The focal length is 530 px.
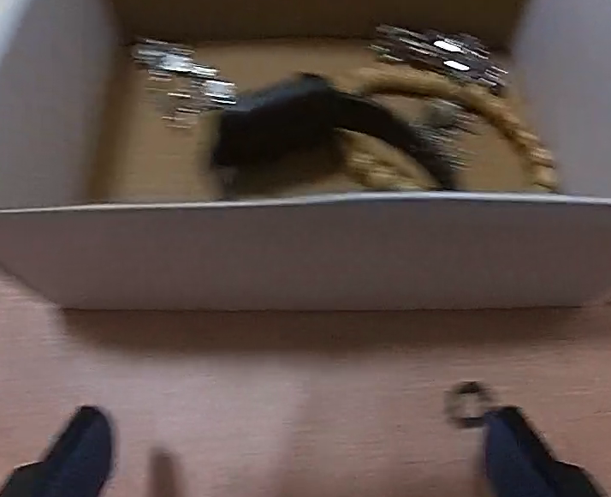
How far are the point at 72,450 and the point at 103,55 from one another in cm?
15.2

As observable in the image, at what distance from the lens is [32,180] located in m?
0.14

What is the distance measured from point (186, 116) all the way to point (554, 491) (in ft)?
0.55

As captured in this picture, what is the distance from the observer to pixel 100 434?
99 mm

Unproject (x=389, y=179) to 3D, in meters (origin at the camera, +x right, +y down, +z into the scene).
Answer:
(0.027, -0.022, 0.169)

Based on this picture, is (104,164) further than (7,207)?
Yes

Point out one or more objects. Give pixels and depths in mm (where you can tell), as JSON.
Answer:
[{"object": "beaded bracelet", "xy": [516, 130]}, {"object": "white cardboard box", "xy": [311, 254], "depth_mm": 117}, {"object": "small dark ring", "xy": [466, 402]}]

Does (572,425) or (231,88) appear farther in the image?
(231,88)

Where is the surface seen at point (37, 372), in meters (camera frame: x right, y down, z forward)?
(-0.086, 0.039, 0.150)

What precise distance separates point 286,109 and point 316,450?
99 millimetres

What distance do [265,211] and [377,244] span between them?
2.9cm

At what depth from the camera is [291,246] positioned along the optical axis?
0.11 m

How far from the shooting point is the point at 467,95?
188 millimetres

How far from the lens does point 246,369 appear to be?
0.498 feet

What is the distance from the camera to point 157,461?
0.14 meters

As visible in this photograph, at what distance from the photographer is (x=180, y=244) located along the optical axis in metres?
0.11

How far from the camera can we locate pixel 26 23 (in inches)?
4.88

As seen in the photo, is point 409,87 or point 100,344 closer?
point 100,344
